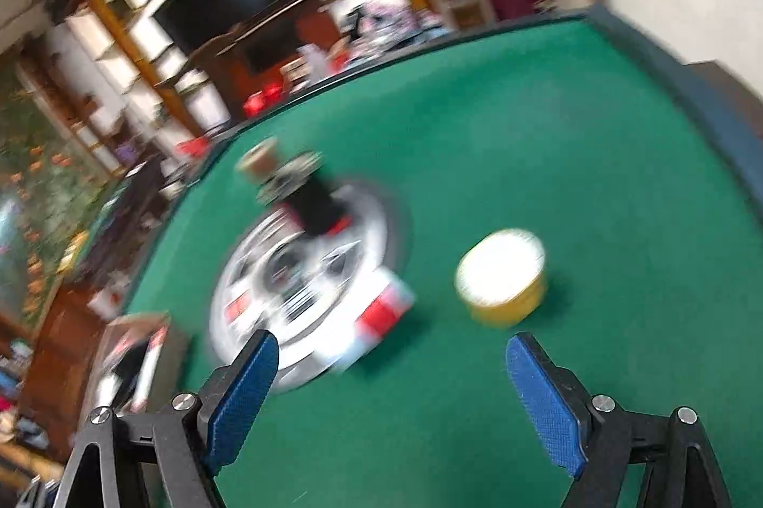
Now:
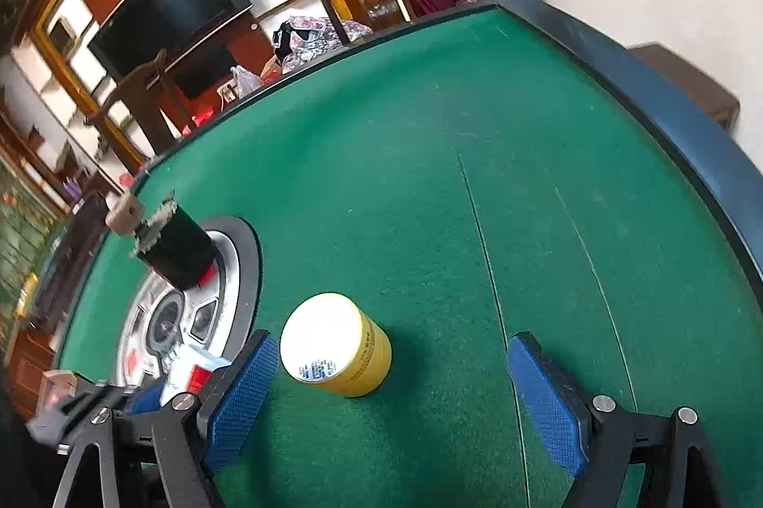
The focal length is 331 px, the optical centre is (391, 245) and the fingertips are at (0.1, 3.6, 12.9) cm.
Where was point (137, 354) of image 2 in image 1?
[248, 298]
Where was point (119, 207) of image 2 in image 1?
[260, 149]
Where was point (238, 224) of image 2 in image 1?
[368, 183]
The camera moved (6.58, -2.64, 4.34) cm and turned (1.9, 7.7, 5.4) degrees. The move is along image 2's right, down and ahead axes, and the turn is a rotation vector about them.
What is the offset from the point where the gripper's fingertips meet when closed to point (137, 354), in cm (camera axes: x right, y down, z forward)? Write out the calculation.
Same point in image 1: (248, 298)
Lens distortion: too large to triangulate
Depth: about 23.0 cm
Right of the camera: about -23.9 cm
Down from the camera: about 10.3 cm
Offset = (right, down, depth) - fingertips = (-23.9, 10.3, 23.0) - (0.1, 3.6, 12.9) = (-24.0, 6.7, 10.1) cm
Is that point where the fingertips would close? no
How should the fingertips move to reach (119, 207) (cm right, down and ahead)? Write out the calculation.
Same point in image 1: (260, 149)
Lens distortion: too large to triangulate
Depth: about 19.2 cm
Right of the camera: about -21.3 cm
Down from the camera: about -3.0 cm
Offset = (right, down, depth) - fingertips = (-21.3, -3.0, 19.2) - (0.1, 3.6, 12.9) = (-21.4, -6.6, 6.3) cm
Is that point where the fingertips would close? no
